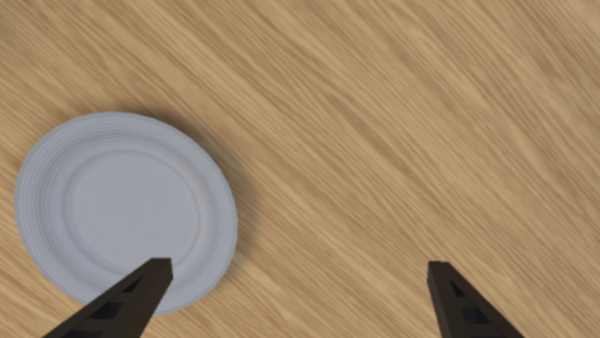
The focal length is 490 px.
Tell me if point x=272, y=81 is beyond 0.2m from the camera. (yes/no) Yes
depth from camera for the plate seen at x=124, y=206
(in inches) Approx. 13.6in
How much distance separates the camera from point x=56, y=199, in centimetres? Approx. 34.2cm
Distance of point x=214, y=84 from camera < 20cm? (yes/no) No
